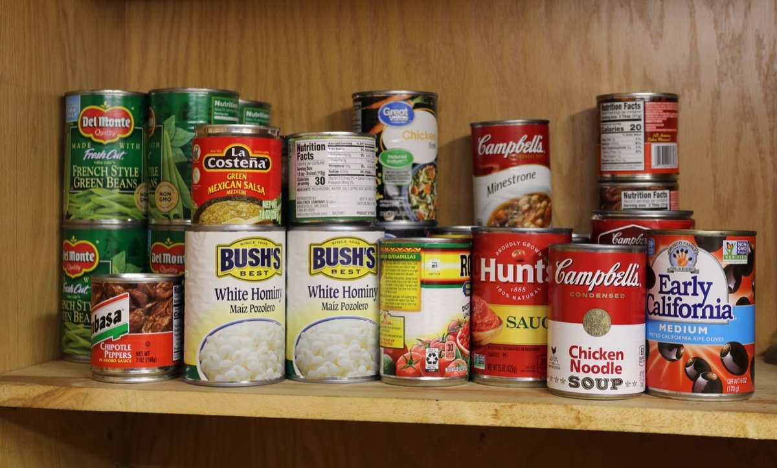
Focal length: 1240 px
The breadth of the green can located at [90, 262] is about 0.065 m.
A grasp on the bush's best white hominy can located at [234, 305] requires a jaw opening of about 0.070 m.
The span of the red can located at [510, 304] along its longest direction is 0.112 m.
The actual length of the green can located at [90, 262] is close to 0.114 m.
In the real world, the longest dimension of the bush's best white hominy can located at [234, 305] is about 0.115 m.
